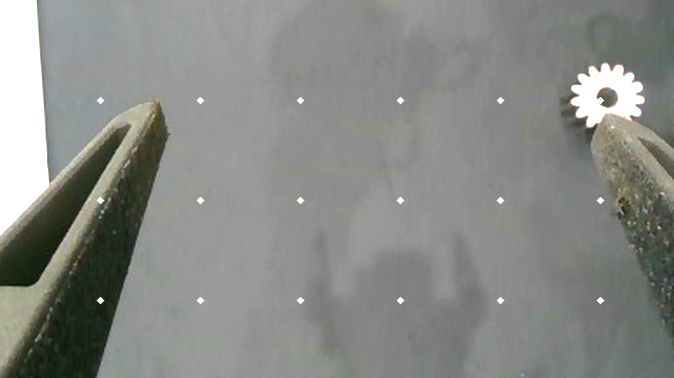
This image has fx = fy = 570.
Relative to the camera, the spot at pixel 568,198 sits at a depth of 432mm.
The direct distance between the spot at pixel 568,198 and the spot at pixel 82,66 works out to 417mm.
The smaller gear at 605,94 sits 413mm from the camera.
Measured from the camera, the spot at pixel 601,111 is 406mm away.
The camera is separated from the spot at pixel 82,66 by 481mm.
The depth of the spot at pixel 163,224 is 466mm.
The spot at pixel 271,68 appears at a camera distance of 463mm.
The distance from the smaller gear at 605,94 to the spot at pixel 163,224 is 359mm.
